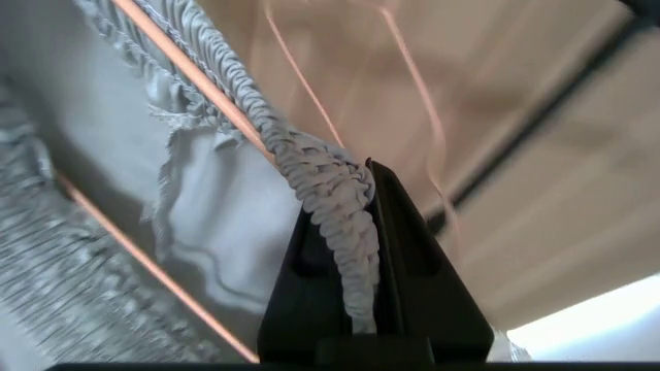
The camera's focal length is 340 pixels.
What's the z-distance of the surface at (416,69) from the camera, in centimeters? 48.5
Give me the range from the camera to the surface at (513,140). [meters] 0.562
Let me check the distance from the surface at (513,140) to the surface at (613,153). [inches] 6.9
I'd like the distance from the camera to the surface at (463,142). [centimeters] 57.3
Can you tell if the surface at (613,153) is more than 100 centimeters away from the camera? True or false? False.
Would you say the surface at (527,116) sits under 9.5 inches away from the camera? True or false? False.
